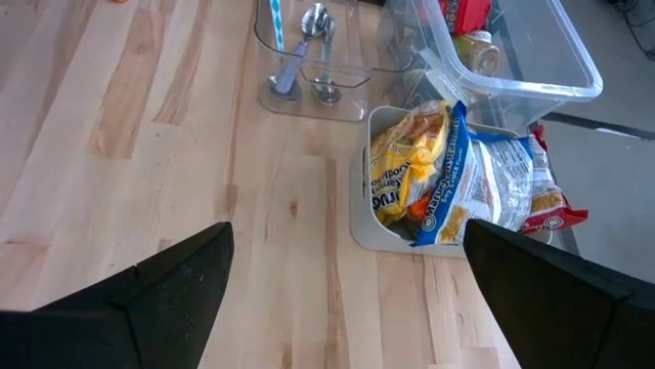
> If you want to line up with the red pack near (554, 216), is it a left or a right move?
right
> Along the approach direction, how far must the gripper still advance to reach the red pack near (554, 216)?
189 millimeters
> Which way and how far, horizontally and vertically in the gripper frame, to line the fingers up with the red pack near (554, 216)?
right: 207 millimeters, then down: 86 millimeters
